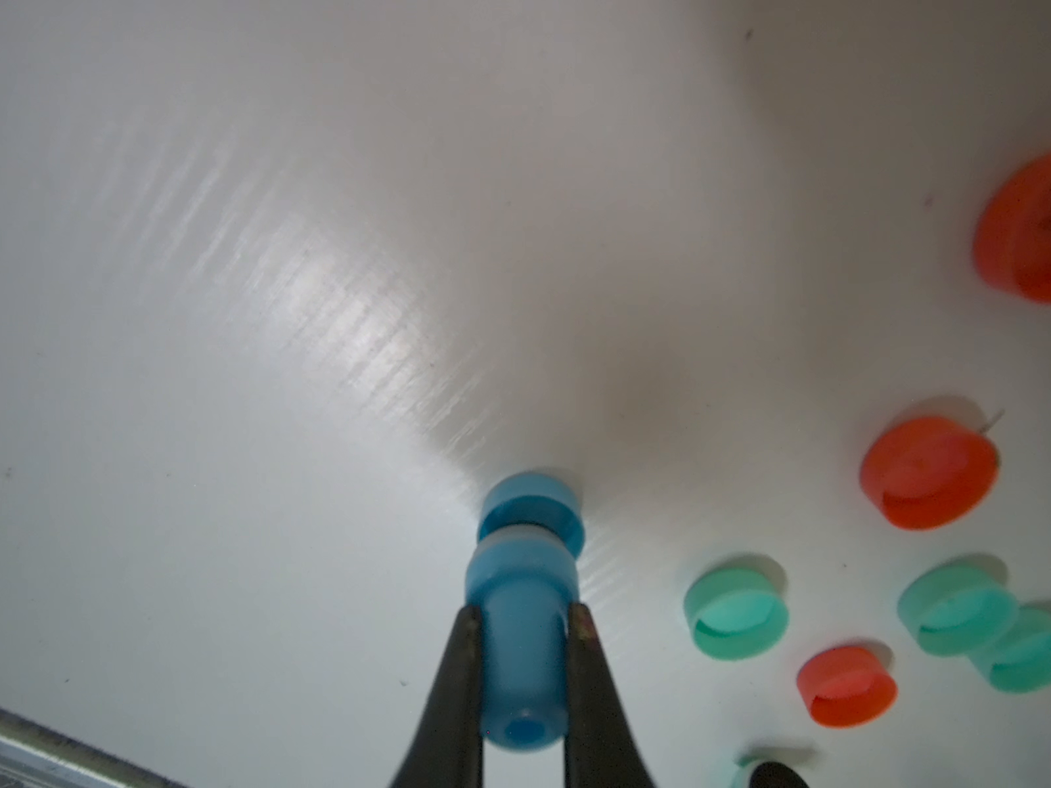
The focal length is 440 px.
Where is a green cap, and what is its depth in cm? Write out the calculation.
Pixel: (732, 605)
Endpoints: (691, 628), (778, 596)
Span in the image = sqrt((778 - 691)^2 + (628 - 596)^2) = 93 px
Physical span: about 2.6 cm
Distance = focal length * physical span / span in the image = 440 * 2.6 / 93 = 12.3 cm
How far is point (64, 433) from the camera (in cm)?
9.8
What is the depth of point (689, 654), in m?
0.135
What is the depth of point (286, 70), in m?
0.073
